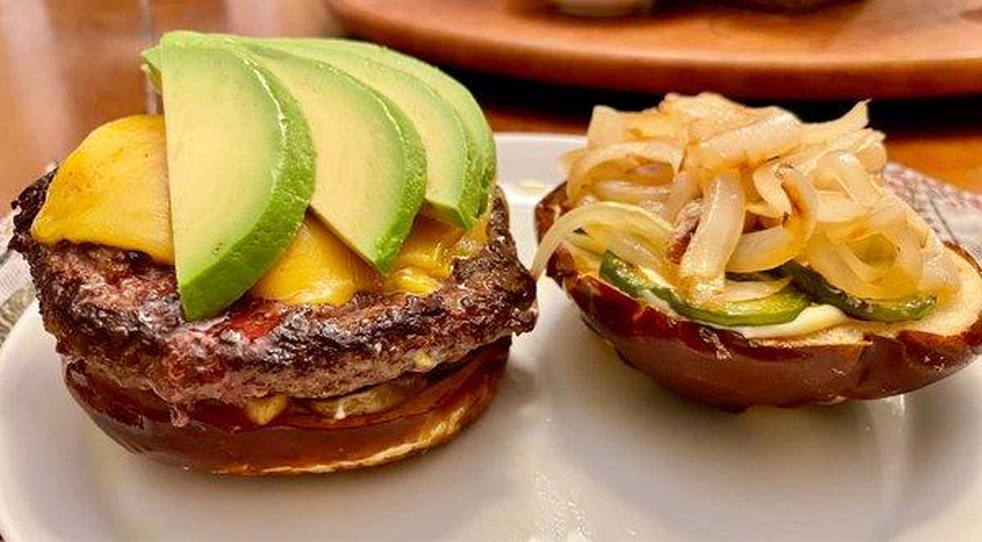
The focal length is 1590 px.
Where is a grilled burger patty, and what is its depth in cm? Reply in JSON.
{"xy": [256, 329], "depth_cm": 35.4}
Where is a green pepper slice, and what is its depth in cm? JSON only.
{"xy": [720, 315], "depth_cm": 37.5}
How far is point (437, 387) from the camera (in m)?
0.379
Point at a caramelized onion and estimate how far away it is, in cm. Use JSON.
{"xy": [747, 202], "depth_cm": 39.8}
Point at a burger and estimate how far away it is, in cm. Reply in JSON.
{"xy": [282, 259], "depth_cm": 36.0}
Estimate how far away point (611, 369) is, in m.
0.428
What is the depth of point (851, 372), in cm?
38.1
